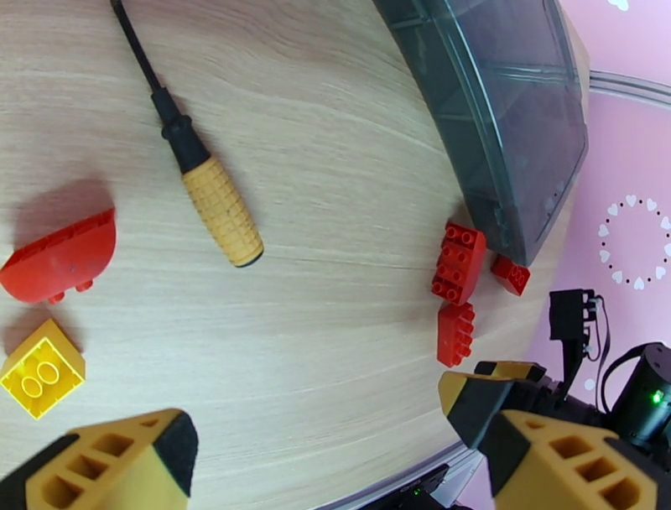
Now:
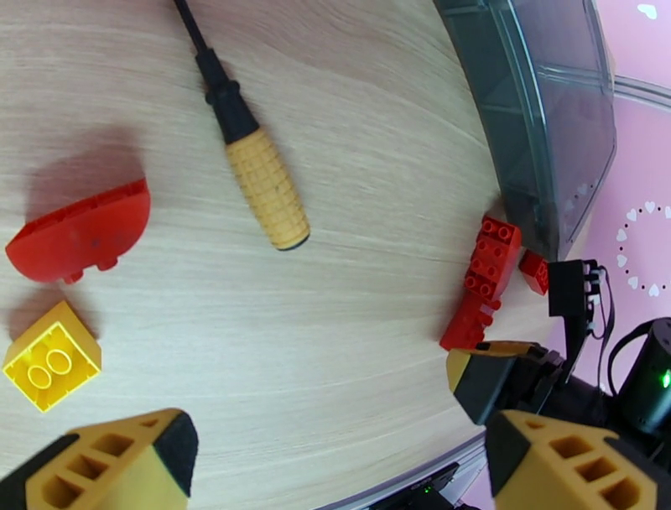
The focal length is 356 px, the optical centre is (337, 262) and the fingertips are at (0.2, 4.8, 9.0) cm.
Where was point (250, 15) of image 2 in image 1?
[200, 51]
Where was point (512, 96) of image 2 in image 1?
[463, 104]
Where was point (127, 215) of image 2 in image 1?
[98, 243]
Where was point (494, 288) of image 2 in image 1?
[460, 293]
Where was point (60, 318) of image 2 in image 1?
[47, 334]
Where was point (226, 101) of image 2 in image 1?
[179, 135]
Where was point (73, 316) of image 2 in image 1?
[59, 332]
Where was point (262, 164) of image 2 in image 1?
[214, 191]
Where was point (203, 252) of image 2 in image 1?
[169, 271]
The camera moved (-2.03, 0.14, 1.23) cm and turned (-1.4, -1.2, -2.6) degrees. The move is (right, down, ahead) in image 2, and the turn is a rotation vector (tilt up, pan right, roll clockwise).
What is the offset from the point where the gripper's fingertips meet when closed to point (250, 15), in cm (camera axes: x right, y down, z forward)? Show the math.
In image 1: (200, 51)
Lens distortion: too large to triangulate
Depth by eye ≈ 12.3 cm
Right of the camera ≈ -3.9 cm
Down from the camera ≈ -11.0 cm
Offset = (right, down, depth) - fingertips = (-3.9, -11.0, 12.3) - (0.2, 4.8, 9.0) = (-4.1, -15.8, 3.3) cm
Between the fingers? no
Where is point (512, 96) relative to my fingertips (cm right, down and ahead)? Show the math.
In image 1: (463, 104)
Lens distortion: too large to triangulate
Depth by eye ≈ 18.0 cm
Right of the camera ≈ 10.9 cm
Down from the camera ≈ -10.3 cm
Offset = (right, down, depth) - fingertips = (10.9, -10.3, 18.0) - (0.2, 4.8, 9.0) = (10.7, -15.1, 9.0) cm
Between the fingers? no
